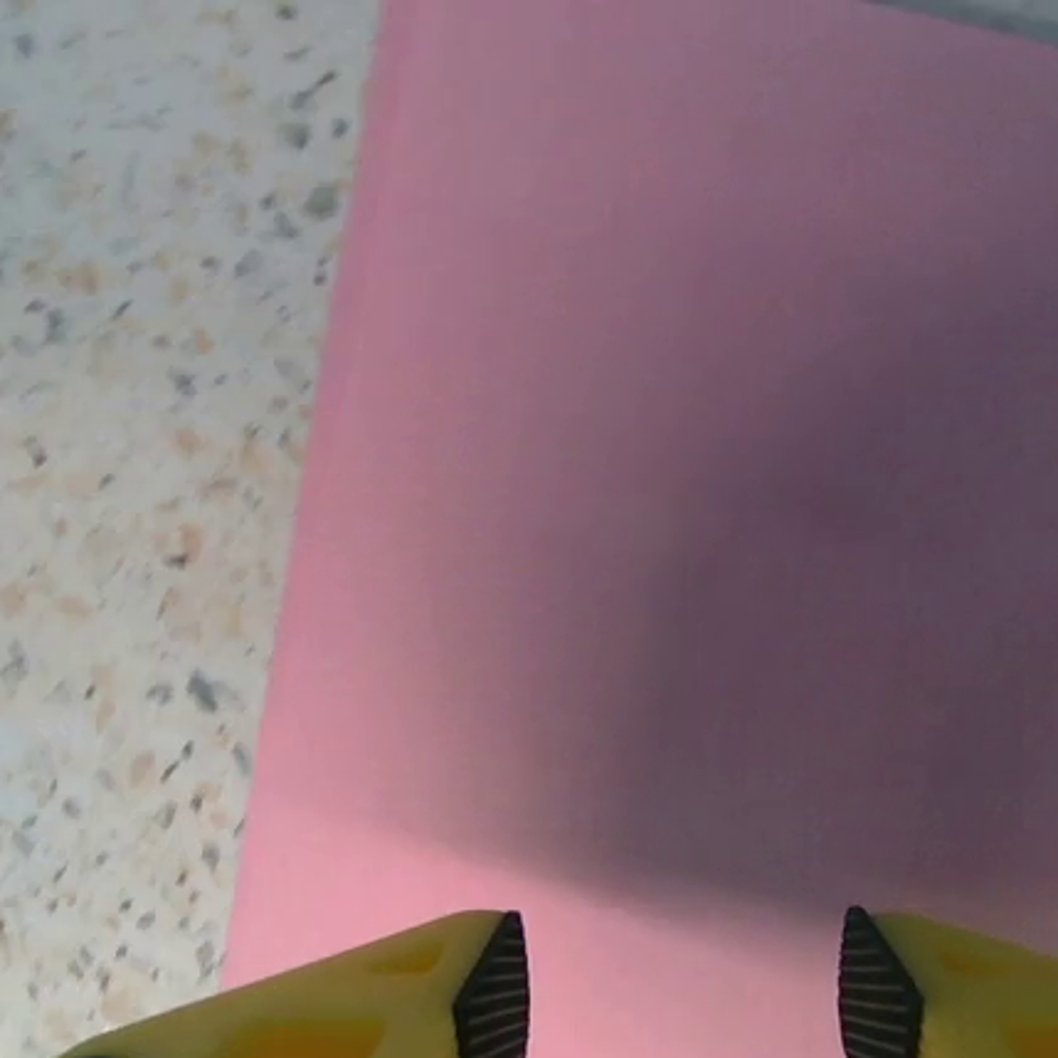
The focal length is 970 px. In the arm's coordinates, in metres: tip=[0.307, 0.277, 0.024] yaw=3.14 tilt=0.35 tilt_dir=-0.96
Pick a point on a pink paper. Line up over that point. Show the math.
Pink paper: at (842, 400)
Spot straight below the gripper: (711, 892)
Offset right in the image ~ 0.013 m
Offset up in the image ~ 0.052 m
Image right, in the arm's axes = (cos(yaw), sin(yaw)) = (cos(3.14), sin(3.14)) = (-1.000, 0.002)
Image up, in the arm's axes = (-sin(yaw), cos(yaw)) = (-0.002, -1.000)
Move = offset right * image right + offset up * image up = 0.013 * (-1.000, 0.002) + 0.052 * (-0.002, -1.000) = (-0.013, -0.052) m
New position = tip + move = (0.307, 0.277) + (-0.013, -0.052) = (0.294, 0.225) m
Length of the move = sqrt((-0.013)**2 + (-0.052)**2) = 0.054 m
Lined up before moving (within 0.02 m)? 0.054 >= 0.02, so no
